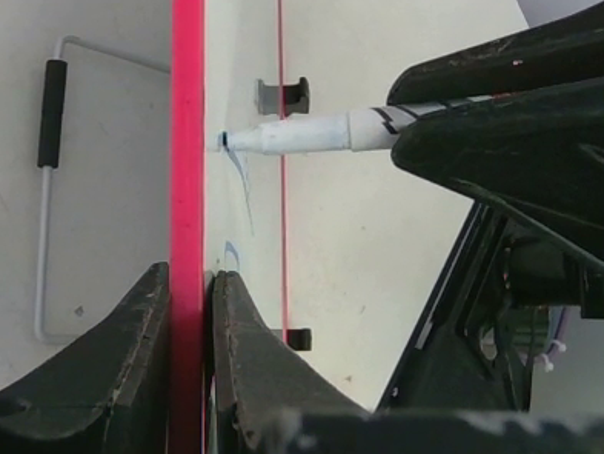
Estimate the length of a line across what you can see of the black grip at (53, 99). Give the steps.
Physical size ≈ 5.4 cm
Opposite edges: (47, 166), (57, 60)
Apparent size = √((57 − 47)² + (166 − 60)²) = 106 px
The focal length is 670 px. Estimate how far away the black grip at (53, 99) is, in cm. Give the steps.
Depth = focal length × physical size / apparent size = 670 × 5.4 / 106 = 34.1 cm
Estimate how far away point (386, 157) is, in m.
0.51
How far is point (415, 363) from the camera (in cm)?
50.9
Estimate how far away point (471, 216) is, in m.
0.58
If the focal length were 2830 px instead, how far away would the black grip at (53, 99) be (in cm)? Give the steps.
Depth = focal length × physical size / apparent size = 2830 × 5.4 / 106 = 144.2 cm
